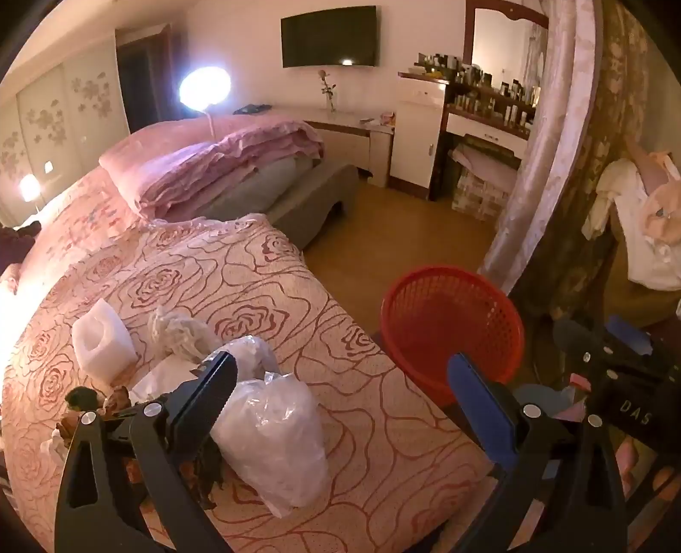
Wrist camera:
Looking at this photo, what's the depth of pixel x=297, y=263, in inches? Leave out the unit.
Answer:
12.9
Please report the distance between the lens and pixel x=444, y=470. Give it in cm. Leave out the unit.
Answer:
15.9
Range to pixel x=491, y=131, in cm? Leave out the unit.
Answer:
108.3
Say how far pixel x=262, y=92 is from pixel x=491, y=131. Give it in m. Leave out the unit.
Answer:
2.266
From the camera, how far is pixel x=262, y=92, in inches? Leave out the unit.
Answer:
85.9
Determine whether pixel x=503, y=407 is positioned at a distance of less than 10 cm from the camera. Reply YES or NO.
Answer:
YES.
